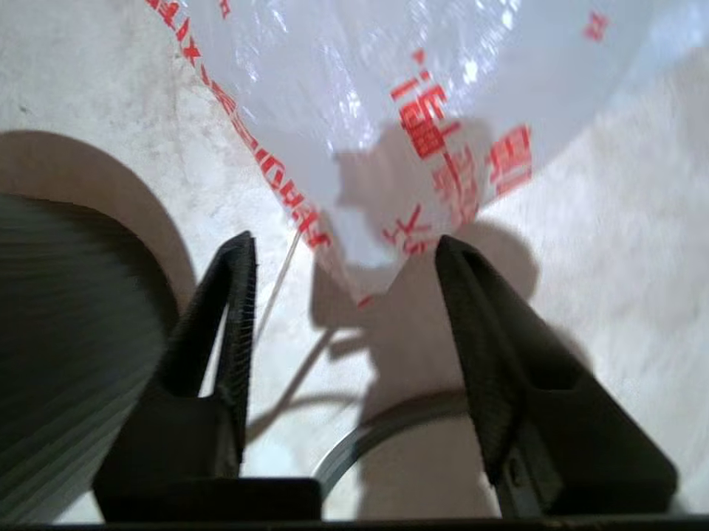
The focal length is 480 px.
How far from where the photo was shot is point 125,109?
1.048 feet

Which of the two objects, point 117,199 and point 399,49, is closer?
point 399,49

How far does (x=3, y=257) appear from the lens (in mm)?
191

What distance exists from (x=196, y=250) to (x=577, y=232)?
24.6 cm

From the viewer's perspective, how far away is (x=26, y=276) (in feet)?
0.647

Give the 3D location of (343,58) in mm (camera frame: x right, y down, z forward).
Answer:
(-5, -87, 200)

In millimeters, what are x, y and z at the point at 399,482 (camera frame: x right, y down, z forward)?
(29, 145, 319)

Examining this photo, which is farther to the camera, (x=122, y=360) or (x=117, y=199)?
(x=117, y=199)

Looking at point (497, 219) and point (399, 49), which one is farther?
point (497, 219)

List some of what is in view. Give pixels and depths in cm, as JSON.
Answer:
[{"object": "new bag", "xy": [384, 139], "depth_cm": 20.3}]

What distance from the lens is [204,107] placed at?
1.032ft

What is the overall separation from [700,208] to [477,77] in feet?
0.626

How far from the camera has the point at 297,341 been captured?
1.051ft

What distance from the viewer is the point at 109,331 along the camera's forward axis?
0.792ft

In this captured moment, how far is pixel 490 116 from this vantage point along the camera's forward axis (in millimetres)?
193

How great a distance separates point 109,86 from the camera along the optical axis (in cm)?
31.9

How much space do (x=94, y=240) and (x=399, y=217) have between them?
7.41 inches

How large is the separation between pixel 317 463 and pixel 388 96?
0.809 ft
